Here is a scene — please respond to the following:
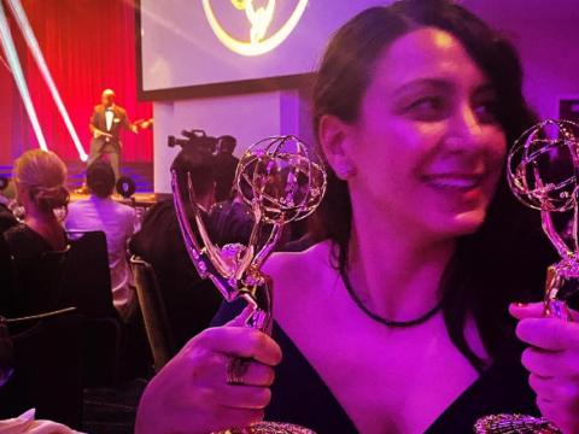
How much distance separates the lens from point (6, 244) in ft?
7.14

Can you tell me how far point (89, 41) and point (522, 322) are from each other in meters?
10.8

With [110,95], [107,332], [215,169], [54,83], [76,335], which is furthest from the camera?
[54,83]

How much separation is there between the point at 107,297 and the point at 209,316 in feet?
2.95

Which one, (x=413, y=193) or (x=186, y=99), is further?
(x=186, y=99)

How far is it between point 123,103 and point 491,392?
10282mm

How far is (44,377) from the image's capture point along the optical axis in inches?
78.1

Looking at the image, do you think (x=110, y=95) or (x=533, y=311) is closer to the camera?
(x=533, y=311)

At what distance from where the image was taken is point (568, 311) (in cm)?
65

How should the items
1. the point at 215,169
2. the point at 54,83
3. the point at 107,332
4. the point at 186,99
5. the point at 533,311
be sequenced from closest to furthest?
the point at 533,311 < the point at 215,169 < the point at 107,332 < the point at 186,99 < the point at 54,83

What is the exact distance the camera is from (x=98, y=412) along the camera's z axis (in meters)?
2.93

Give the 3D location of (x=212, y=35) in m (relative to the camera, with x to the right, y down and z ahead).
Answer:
(-0.47, -1.12, 4.52)

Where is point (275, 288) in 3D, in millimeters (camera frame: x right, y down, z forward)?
(-20, 105, 1074)

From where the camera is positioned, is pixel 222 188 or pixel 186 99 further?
pixel 186 99

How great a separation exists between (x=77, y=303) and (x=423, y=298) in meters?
2.04

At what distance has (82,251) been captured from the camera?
2.77m

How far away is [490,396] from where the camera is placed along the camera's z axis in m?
0.93

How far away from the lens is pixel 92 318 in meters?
2.83

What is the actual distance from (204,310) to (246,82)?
2296 mm

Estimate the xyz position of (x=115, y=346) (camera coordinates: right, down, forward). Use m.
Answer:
(-0.68, 0.51, 2.89)

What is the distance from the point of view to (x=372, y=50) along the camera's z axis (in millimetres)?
933

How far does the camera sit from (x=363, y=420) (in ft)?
3.16

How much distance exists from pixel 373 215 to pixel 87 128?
1048 centimetres
